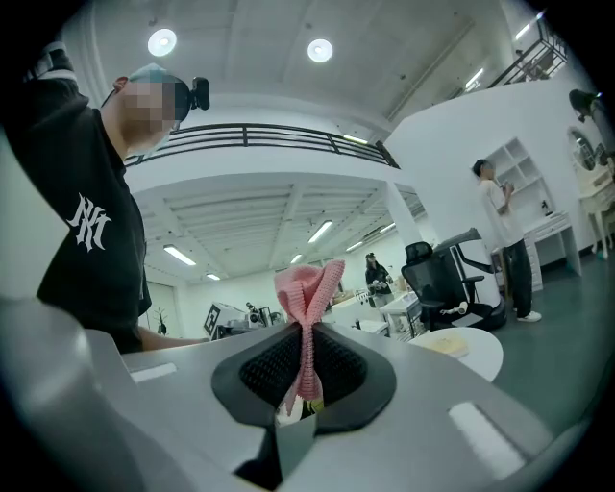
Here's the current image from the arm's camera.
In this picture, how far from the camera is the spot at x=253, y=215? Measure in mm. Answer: 2470 millimeters.
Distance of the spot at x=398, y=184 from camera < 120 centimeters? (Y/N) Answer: N.
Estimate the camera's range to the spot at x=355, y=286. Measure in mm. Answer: Around 7206 millimeters.
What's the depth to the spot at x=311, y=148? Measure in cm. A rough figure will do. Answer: Maybe 213 centimeters.
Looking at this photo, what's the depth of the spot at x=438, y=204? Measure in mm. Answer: Its depth is about 2136 millimeters.
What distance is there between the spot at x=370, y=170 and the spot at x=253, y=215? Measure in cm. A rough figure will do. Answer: Close to 219 centimeters.
